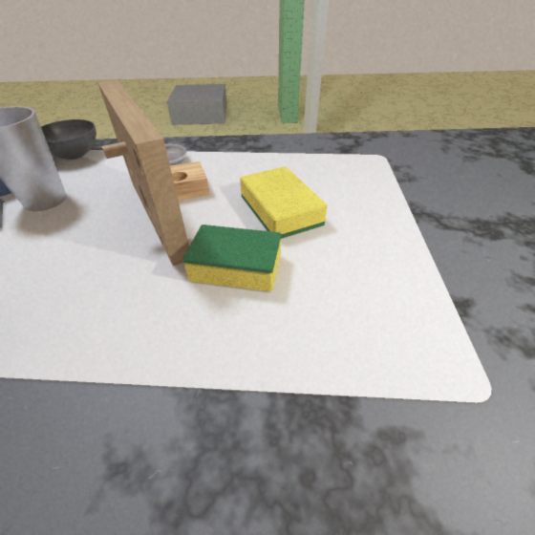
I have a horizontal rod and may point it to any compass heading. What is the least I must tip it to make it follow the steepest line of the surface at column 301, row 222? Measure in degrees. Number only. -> 89
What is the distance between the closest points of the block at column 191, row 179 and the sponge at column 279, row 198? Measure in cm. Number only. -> 4.7
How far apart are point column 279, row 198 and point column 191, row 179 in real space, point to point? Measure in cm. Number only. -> 13.5
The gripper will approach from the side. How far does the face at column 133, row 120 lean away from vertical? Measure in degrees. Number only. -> 90
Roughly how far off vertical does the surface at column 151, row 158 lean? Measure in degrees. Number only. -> 0
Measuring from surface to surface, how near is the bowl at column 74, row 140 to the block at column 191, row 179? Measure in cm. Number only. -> 15.8
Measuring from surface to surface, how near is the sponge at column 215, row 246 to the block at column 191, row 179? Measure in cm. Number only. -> 11.3
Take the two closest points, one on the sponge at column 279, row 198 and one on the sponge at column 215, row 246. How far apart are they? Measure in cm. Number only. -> 2.4
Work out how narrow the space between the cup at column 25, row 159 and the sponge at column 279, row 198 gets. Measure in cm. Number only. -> 25.0
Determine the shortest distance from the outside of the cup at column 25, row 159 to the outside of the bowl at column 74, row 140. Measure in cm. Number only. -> 6.6
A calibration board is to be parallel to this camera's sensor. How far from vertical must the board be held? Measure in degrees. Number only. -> 45
